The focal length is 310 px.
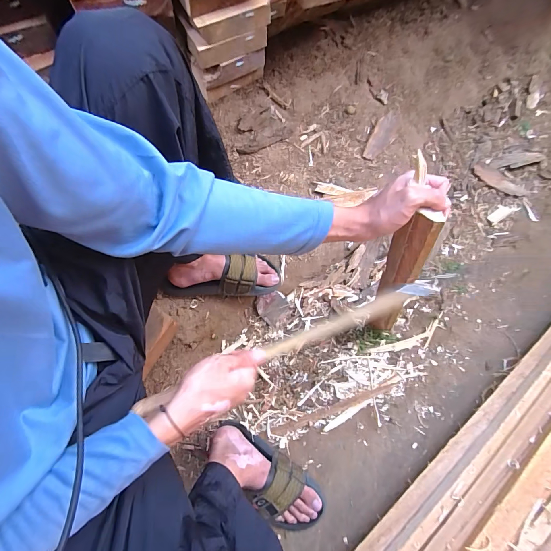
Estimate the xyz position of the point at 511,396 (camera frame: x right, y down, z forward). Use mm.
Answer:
(430, 222, 589)

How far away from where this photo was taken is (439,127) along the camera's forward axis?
965 mm

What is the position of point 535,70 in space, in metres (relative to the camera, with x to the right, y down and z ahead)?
(0.822, -0.647, 1.044)

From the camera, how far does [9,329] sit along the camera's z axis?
24.7 centimetres

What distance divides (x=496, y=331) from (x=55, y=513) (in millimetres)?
863

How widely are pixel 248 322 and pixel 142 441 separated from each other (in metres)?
0.456

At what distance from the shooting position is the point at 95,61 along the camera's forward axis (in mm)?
274

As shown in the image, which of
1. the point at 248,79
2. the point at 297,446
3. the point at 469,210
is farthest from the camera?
the point at 469,210

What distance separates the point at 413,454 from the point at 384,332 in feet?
0.898

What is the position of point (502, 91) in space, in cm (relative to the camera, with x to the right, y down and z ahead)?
(70.6, -57.3, 102.4)

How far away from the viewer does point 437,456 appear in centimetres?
57.2

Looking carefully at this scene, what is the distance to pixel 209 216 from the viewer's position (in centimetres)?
34.2

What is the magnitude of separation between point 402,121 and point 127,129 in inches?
34.24

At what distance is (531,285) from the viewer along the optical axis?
2.652ft

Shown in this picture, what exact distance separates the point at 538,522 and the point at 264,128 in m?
0.898

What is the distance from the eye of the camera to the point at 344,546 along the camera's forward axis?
0.590m

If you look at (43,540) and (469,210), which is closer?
(43,540)

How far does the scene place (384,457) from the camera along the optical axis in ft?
2.127

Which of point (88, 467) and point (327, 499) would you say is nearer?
point (88, 467)

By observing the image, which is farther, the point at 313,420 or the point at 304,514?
the point at 313,420

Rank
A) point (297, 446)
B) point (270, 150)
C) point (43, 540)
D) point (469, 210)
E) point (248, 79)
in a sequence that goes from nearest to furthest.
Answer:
point (43, 540), point (248, 79), point (297, 446), point (270, 150), point (469, 210)

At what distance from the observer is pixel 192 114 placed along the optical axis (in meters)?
0.378

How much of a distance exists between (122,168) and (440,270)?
818 mm
